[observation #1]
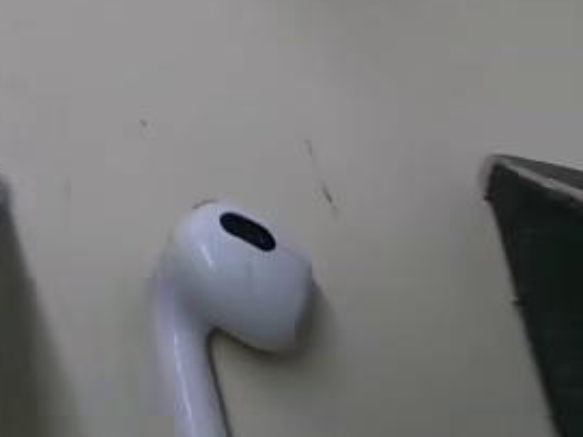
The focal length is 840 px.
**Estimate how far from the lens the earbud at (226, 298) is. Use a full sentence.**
The earbud at (226, 298) appears at a camera distance of 3.6 in.

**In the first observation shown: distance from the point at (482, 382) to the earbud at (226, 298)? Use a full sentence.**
The direct distance between the point at (482, 382) and the earbud at (226, 298) works out to 1.2 in.

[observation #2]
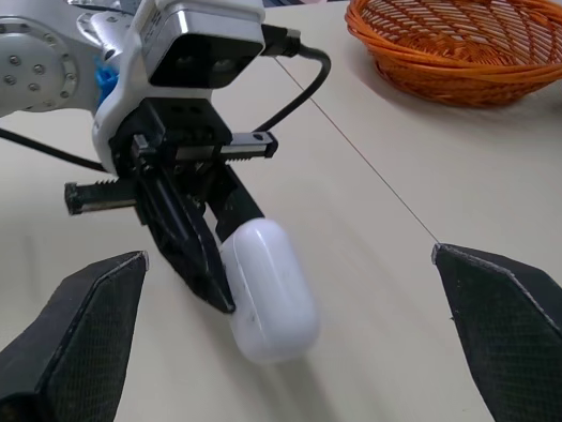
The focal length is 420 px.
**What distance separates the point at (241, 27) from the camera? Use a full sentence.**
Looking through the camera, the point at (241, 27) is about 6.3 in away.

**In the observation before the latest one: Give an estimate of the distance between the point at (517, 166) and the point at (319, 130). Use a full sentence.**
The point at (517, 166) and the point at (319, 130) sit about 1.0 in from each other.

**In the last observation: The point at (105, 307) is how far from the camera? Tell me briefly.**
The point at (105, 307) sits 2.9 in from the camera.

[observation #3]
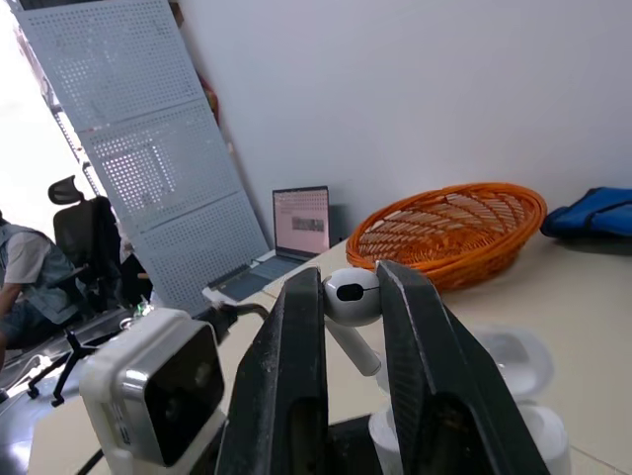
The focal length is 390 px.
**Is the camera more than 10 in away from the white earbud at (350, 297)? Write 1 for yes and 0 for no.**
0

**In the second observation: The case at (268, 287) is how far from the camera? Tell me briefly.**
The case at (268, 287) sits 5.9 in from the camera.

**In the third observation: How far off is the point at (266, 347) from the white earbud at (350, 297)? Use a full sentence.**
The white earbud at (350, 297) and the point at (266, 347) sit about 1.3 in from each other.

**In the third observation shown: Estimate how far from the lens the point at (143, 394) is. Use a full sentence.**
The image puts the point at (143, 394) at a depth of 4.8 in.

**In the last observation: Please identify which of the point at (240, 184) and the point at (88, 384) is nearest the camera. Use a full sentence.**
Of the point at (240, 184) and the point at (88, 384), nearest the camera position is the point at (88, 384).

